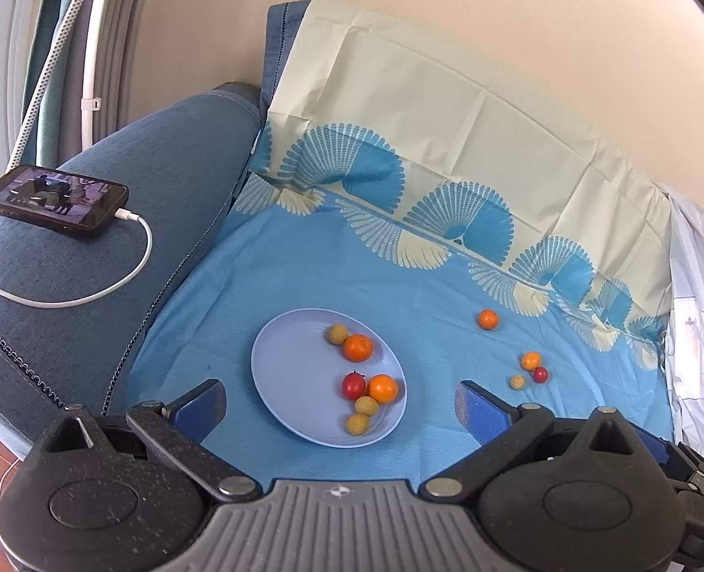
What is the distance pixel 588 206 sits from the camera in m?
0.71

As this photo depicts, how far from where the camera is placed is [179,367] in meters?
0.34

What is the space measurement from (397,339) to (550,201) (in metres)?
0.53

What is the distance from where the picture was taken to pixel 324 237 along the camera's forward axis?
24.44 inches

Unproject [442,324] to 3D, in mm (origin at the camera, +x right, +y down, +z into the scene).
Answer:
(152, 65, 578)

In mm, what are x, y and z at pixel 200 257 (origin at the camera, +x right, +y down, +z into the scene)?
(-216, -43, 471)

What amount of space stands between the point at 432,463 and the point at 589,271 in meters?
0.70

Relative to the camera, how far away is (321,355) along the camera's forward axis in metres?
0.43

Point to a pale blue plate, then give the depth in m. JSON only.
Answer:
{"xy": [286, 360], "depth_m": 0.407}

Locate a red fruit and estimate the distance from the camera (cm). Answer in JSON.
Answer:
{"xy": [353, 384], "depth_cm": 39.6}

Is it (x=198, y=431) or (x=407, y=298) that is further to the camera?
(x=407, y=298)

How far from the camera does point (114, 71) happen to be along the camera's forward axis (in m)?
0.63

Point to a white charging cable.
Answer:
[116,284]

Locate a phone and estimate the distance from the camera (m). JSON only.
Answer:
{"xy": [57, 200], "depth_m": 0.224}

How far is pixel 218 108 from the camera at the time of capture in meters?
0.54

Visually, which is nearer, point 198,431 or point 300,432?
point 198,431

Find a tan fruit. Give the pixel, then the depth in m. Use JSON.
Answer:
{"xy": [516, 382], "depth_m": 0.521}

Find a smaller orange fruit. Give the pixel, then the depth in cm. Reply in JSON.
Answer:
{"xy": [530, 360], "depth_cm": 57.0}

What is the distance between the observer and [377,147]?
25.71 inches

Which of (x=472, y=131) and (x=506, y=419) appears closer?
(x=506, y=419)

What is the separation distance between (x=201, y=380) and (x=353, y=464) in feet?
0.62

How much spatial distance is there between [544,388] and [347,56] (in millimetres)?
717

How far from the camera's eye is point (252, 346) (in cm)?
40.7
